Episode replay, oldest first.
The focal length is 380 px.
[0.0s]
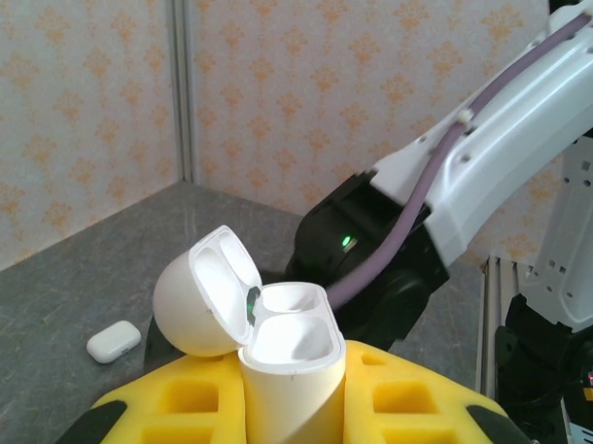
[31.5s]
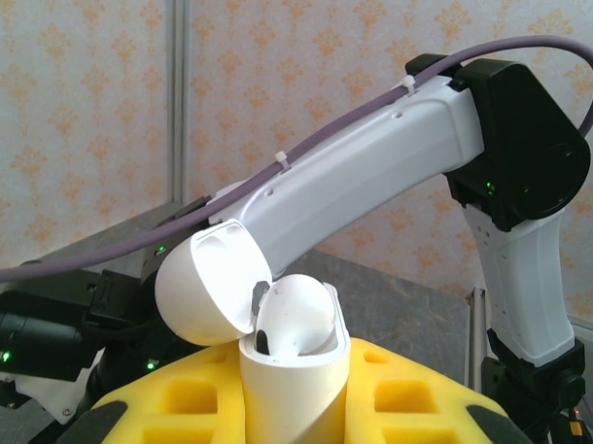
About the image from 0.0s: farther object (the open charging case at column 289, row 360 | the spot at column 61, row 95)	spot at column 61, row 95
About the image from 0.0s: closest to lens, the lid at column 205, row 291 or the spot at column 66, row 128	lid at column 205, row 291
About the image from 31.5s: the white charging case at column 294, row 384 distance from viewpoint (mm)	64
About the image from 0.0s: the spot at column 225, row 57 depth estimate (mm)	816
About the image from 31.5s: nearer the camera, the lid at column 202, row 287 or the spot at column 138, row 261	lid at column 202, row 287
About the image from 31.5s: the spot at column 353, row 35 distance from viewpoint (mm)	700
